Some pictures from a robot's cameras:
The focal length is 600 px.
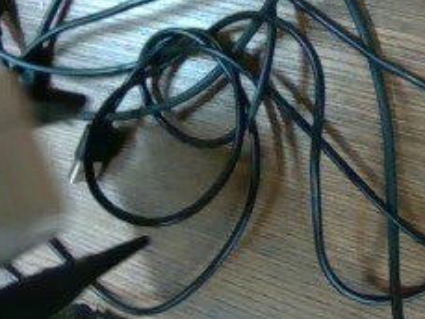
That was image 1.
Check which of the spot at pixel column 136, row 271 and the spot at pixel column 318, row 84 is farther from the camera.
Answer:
The spot at pixel column 136, row 271
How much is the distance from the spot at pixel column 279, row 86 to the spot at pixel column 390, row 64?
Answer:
0.048 metres
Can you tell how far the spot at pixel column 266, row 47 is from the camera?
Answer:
0.242 metres
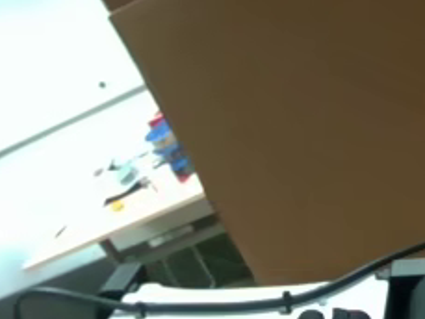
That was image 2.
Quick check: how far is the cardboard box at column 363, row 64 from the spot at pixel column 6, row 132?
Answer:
2.160 metres
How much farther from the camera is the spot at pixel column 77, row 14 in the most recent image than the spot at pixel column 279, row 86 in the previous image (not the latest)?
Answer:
2.250 metres
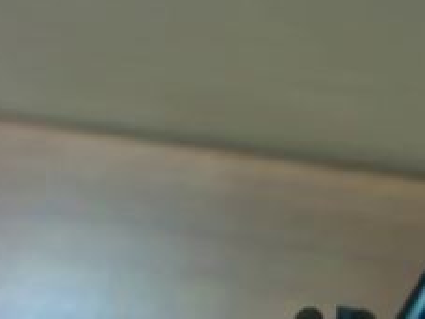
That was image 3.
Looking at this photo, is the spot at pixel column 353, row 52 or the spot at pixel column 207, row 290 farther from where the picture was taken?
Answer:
The spot at pixel column 207, row 290
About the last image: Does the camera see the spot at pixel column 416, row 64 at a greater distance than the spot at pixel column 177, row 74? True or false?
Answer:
False
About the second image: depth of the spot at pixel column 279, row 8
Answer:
0.890 metres
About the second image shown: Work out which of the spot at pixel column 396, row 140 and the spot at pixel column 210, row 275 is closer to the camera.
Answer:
The spot at pixel column 396, row 140
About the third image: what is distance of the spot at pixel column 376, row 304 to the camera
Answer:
0.513 metres
